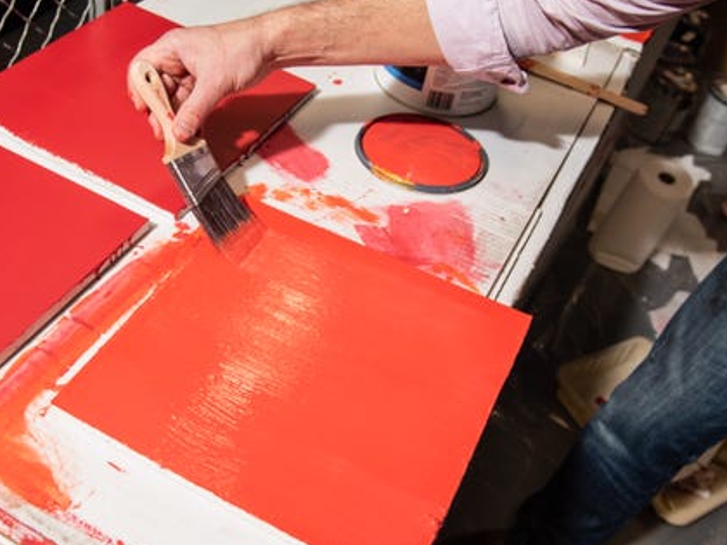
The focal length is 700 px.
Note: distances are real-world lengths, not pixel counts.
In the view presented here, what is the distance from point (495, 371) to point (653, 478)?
1.64 ft

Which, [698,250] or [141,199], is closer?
[141,199]

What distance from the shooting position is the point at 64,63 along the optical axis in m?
0.89

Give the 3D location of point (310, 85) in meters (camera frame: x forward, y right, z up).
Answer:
(0.99, -0.07, 0.26)

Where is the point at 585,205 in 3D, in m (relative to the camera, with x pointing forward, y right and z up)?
(1.96, 0.60, 0.18)

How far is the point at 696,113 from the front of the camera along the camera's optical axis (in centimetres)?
228

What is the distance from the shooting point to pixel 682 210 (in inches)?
72.3

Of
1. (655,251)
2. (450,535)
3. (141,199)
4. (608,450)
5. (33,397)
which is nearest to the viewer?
(33,397)

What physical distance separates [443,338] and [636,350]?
41.7 inches

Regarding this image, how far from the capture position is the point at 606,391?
1538mm

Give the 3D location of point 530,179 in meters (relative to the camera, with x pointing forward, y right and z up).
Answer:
(0.93, 0.21, 0.12)

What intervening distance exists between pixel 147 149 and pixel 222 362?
12.5 inches

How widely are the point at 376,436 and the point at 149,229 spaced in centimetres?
35

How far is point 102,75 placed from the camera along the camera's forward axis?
0.89 metres

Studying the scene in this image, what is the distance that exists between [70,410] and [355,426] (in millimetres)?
243

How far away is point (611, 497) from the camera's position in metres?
1.05

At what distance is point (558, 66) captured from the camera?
114cm

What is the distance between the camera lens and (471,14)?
82 cm

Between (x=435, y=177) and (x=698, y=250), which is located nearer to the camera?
(x=435, y=177)

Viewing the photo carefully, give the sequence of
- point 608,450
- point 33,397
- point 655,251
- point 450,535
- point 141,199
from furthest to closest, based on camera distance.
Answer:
point 655,251 → point 450,535 → point 608,450 → point 141,199 → point 33,397

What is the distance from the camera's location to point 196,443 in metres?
0.57

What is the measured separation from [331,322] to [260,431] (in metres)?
0.14

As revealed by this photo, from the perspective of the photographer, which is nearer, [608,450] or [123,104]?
[123,104]
